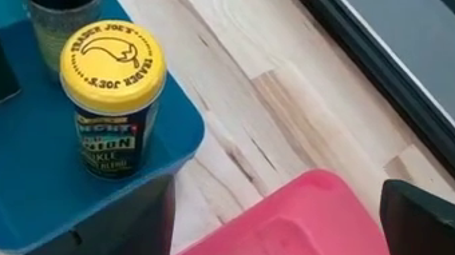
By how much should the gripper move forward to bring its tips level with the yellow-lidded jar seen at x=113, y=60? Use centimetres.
10.8 centimetres
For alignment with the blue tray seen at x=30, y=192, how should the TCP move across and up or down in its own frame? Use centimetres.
14.5 centimetres left, 8.3 centimetres down
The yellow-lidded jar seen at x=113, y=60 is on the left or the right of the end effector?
Left
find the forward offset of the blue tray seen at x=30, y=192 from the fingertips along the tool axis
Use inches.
5.8 inches
